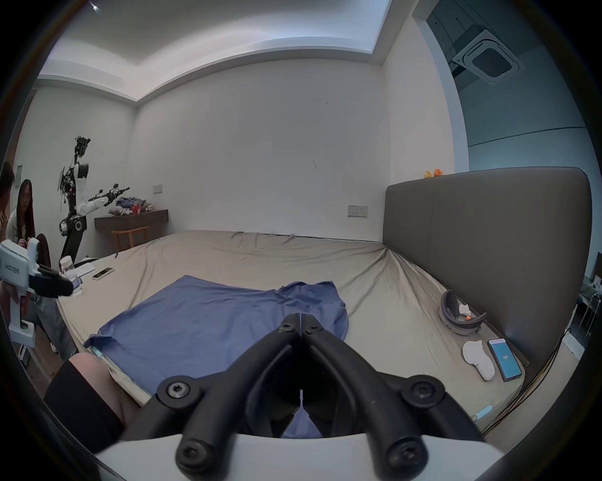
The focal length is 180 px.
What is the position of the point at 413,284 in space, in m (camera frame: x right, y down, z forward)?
(0.483, 0.189, 0.656)

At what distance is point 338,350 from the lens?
0.068 meters

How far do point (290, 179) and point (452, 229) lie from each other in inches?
49.18

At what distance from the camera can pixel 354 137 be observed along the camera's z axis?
1.323 m

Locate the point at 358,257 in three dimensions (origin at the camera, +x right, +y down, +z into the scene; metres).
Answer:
(0.345, 0.097, 1.023)

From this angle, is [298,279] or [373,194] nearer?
[298,279]

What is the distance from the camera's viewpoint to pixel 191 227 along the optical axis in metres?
1.654

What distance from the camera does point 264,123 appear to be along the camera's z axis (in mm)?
1367

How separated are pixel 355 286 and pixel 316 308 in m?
0.236

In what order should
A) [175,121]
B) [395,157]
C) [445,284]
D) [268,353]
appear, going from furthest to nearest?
[175,121] → [395,157] → [445,284] → [268,353]

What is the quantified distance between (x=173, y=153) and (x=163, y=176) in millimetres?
282

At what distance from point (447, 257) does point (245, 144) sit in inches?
66.96

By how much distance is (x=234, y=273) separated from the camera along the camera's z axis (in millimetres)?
741

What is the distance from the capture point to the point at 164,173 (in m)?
1.541

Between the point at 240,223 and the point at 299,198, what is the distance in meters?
0.591

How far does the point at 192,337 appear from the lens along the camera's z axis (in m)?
0.348

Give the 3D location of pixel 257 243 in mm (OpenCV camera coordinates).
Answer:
(-313, 16, 1268)

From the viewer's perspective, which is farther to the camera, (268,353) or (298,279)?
(298,279)

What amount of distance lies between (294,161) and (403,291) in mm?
1287

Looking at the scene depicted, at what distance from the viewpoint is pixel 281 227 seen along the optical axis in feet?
5.126

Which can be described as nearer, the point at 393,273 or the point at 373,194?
the point at 393,273

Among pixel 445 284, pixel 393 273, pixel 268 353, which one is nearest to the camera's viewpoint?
pixel 268 353

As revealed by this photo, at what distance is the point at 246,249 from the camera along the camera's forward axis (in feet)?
3.603
